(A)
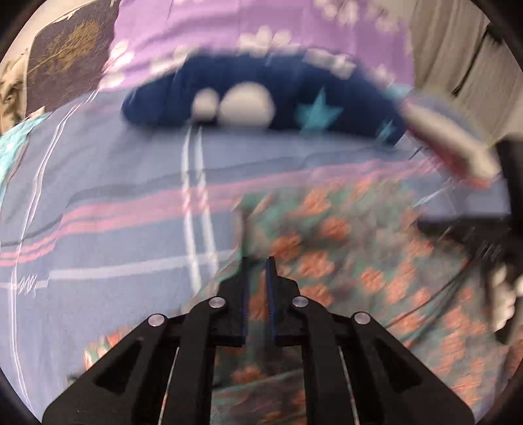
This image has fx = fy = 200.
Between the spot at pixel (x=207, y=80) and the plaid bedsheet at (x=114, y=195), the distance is 148 millimetres.
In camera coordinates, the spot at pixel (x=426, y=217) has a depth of 161 millimetres.
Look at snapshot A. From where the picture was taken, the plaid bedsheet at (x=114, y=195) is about 144 millimetres away.
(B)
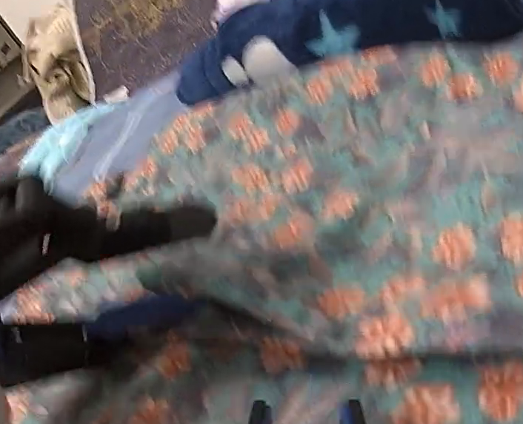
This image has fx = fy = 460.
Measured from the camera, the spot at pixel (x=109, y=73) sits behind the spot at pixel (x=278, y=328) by 1047 millimetres.
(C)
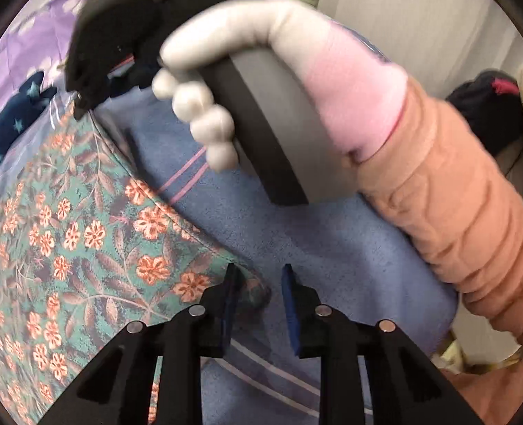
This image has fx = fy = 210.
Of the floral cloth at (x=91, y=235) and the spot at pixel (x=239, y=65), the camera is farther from the floral cloth at (x=91, y=235).
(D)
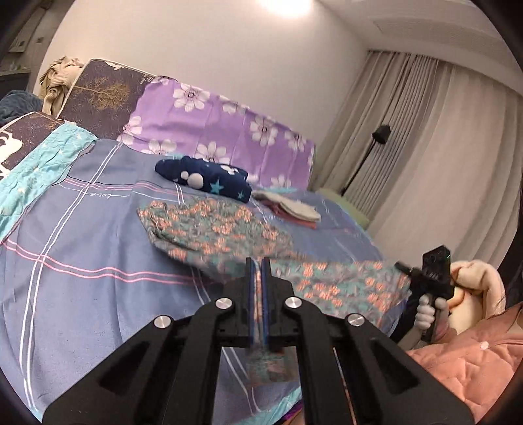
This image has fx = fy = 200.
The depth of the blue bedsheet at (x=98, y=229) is 298 millimetres.
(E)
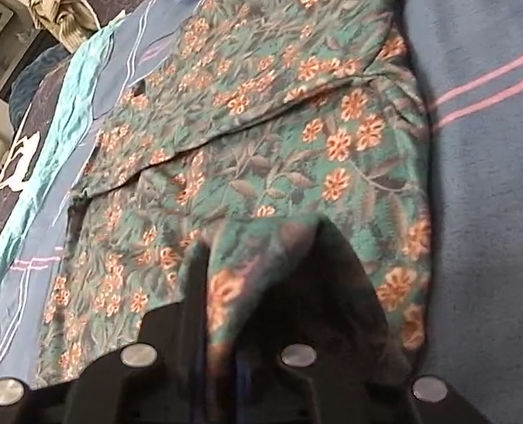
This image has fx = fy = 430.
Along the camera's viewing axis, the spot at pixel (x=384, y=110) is 204 millimetres out.
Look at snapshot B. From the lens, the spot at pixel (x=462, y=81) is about 207 millimetres away.
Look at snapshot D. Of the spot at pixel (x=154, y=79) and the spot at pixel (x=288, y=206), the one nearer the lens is the spot at pixel (x=288, y=206).
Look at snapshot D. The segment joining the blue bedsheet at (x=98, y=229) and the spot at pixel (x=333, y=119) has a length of 2059 millimetres.
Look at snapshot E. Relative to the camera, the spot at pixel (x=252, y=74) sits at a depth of 330 millimetres.
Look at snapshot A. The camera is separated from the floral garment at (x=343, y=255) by 132 millimetres.
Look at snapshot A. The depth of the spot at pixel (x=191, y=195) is 153 millimetres.
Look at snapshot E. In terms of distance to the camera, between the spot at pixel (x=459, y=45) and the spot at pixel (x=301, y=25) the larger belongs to the spot at pixel (x=301, y=25).
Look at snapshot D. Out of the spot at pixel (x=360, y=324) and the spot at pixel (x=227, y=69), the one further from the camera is the spot at pixel (x=227, y=69).
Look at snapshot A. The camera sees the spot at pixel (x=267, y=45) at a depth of 532 millimetres.
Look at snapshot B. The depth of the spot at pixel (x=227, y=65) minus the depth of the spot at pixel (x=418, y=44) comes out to 137 millimetres.
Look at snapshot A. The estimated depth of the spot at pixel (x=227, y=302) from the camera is 79 millimetres.
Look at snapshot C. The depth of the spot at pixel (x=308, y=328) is 70 millimetres.
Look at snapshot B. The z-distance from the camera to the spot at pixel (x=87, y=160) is 674 millimetres.
